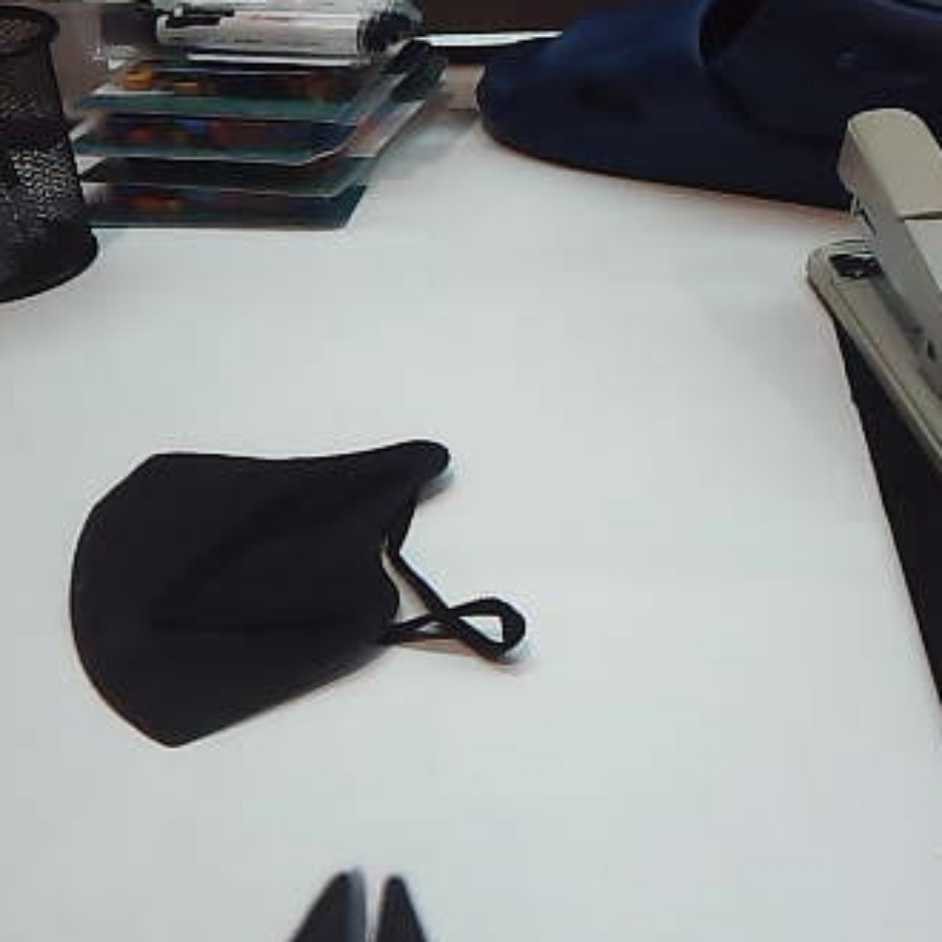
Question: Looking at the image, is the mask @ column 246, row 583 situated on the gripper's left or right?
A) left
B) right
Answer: A)

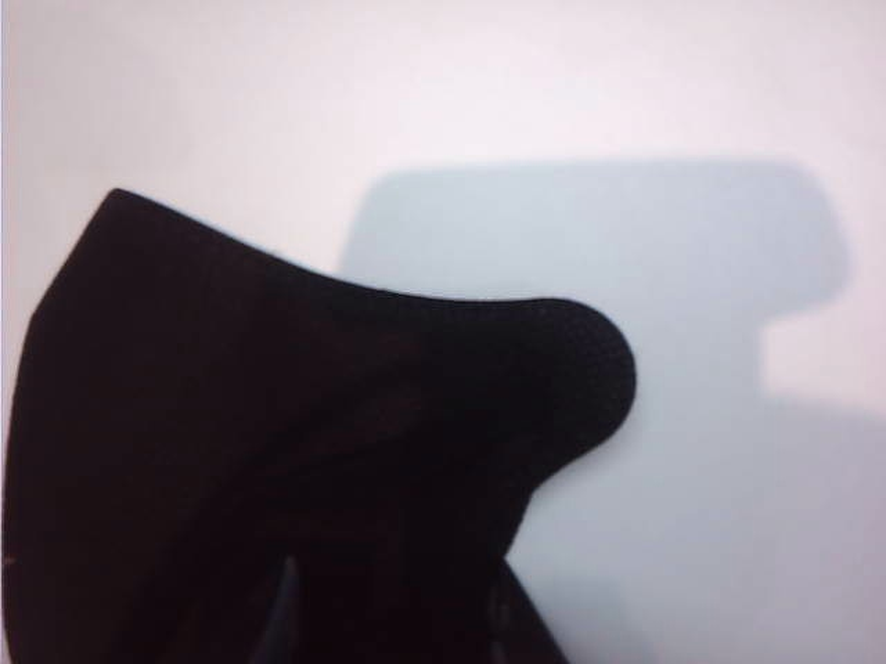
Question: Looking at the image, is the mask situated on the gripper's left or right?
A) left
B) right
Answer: A)

